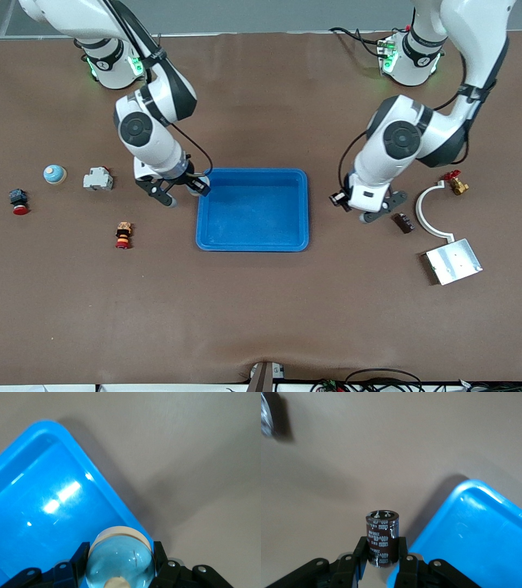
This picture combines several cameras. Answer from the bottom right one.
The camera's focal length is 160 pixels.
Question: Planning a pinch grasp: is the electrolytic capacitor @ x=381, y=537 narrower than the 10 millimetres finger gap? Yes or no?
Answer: No

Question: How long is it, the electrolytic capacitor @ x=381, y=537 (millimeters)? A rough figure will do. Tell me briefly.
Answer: That's around 51 millimetres.

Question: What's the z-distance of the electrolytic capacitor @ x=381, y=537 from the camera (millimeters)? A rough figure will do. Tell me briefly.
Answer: Maybe 135 millimetres.

